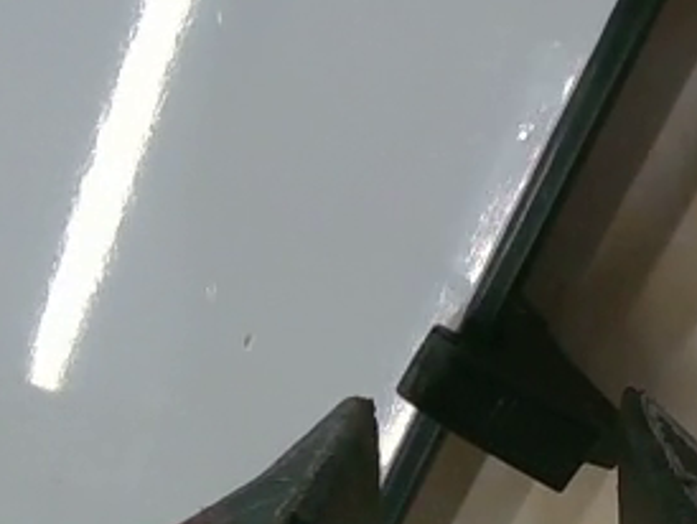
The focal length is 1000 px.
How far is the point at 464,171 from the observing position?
15.3 centimetres

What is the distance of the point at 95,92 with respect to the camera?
0.182m

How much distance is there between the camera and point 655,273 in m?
0.165

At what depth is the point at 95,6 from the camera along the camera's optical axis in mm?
177

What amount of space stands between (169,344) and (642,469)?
94 millimetres

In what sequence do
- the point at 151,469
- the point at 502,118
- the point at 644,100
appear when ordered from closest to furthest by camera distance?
the point at 502,118, the point at 644,100, the point at 151,469

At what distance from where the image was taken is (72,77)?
183mm

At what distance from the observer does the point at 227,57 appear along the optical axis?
0.167m

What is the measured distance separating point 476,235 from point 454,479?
0.220 feet

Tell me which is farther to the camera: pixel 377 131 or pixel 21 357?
pixel 21 357

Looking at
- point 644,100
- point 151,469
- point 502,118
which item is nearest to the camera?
point 502,118

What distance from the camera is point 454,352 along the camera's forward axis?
0.500 ft

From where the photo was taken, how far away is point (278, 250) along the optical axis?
172mm

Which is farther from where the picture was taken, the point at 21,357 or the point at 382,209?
the point at 21,357

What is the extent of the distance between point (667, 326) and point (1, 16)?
127mm

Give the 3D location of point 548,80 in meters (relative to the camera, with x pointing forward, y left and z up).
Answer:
(0.144, -0.029, 0.027)

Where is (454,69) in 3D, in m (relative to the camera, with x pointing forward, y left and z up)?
(0.149, -0.016, 0.029)

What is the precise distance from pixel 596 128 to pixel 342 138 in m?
0.041

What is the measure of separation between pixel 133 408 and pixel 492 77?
0.304ft

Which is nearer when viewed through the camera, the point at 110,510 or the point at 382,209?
the point at 382,209

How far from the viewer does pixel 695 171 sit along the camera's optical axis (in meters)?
0.160

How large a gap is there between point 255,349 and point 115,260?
0.031 metres

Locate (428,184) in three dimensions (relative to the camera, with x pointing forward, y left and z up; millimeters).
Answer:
(156, -13, 12)
